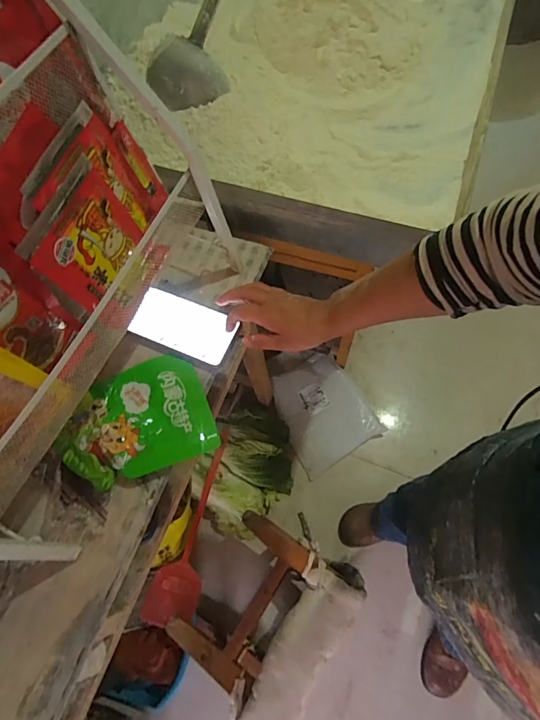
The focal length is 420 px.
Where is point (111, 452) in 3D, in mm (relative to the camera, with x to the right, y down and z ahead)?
(-183, 103, 496)

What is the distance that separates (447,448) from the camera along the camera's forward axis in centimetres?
125.7

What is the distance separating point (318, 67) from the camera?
73.6 centimetres

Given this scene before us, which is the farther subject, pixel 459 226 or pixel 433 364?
pixel 433 364

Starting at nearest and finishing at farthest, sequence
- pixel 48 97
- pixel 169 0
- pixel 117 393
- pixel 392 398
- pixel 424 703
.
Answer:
pixel 48 97 → pixel 117 393 → pixel 169 0 → pixel 424 703 → pixel 392 398

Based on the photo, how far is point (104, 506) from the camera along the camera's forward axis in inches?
19.73

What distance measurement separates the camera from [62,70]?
0.35 metres

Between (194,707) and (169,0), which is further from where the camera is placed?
(194,707)

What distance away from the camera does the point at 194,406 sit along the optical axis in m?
0.53

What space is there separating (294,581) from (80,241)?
1039 millimetres

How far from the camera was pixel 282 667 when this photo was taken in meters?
0.87

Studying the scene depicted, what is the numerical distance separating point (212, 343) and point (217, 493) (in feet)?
2.17

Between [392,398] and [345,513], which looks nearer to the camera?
[345,513]

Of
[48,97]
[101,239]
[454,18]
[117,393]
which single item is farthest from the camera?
[454,18]

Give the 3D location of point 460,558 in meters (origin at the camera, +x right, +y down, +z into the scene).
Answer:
(0.209, 0.214, 0.482)

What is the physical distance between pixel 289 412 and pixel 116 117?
0.99 metres

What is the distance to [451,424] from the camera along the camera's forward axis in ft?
4.22

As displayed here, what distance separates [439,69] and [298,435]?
974mm

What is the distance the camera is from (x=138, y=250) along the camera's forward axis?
0.45m

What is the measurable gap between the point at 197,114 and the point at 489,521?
2.150ft

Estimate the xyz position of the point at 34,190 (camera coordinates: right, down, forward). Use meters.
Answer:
(-0.199, -0.145, 0.340)

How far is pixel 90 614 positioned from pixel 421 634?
90.3 centimetres

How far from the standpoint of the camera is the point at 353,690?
1.04 m
